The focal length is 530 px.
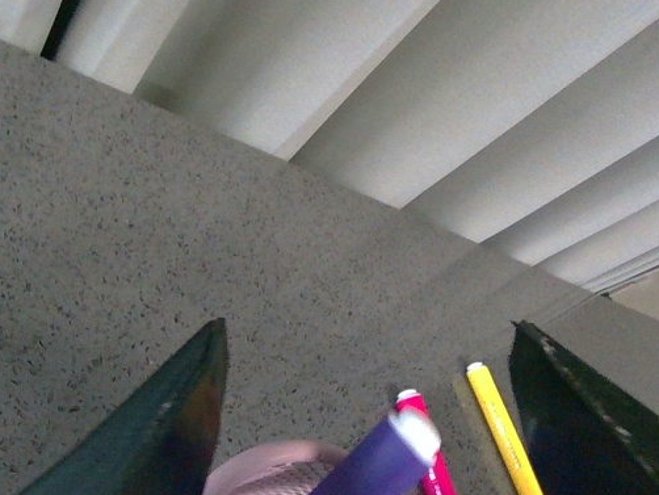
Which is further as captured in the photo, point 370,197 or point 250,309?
point 370,197

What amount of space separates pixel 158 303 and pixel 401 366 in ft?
0.576

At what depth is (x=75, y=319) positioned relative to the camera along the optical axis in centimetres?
21.5

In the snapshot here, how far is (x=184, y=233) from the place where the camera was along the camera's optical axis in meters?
0.287

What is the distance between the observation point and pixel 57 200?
24.2cm

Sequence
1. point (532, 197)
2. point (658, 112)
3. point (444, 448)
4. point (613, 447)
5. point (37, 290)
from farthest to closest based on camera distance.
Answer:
point (532, 197)
point (658, 112)
point (444, 448)
point (37, 290)
point (613, 447)

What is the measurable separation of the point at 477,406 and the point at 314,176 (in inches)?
8.38

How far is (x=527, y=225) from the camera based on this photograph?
1.962ft

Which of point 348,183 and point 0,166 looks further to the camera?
point 348,183

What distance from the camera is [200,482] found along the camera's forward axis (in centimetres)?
8.7

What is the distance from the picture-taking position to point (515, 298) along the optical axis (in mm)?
554

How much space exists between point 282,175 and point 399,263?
122 millimetres

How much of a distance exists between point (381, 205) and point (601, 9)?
0.720ft

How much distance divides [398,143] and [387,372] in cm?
19.2

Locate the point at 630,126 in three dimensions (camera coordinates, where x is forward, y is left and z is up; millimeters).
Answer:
(448, -258, 104)

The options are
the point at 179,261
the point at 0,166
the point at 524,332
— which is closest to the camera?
the point at 524,332

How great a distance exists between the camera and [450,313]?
0.445m

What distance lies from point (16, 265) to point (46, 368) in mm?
46

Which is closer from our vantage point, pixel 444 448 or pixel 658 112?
pixel 444 448

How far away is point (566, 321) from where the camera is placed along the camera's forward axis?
24.31 inches

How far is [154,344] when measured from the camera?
234 millimetres

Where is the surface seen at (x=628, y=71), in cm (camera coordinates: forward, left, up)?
(42.5, -24.4, 14.4)

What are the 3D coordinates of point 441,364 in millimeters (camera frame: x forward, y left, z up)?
(391, -83, -86)
